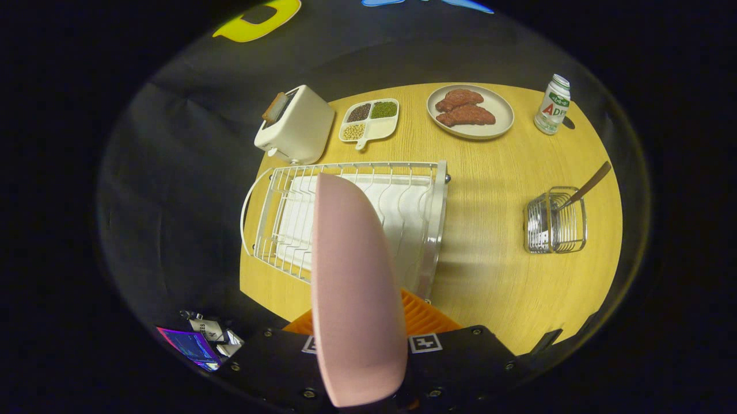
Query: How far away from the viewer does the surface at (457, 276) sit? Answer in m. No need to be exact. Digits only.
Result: 0.29
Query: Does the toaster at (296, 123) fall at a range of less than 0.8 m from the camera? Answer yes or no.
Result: yes
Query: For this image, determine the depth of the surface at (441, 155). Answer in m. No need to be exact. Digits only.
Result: 0.35
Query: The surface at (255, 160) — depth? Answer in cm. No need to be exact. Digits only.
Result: 81
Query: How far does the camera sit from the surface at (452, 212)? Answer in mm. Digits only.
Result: 321
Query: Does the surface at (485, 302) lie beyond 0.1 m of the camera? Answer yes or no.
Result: yes
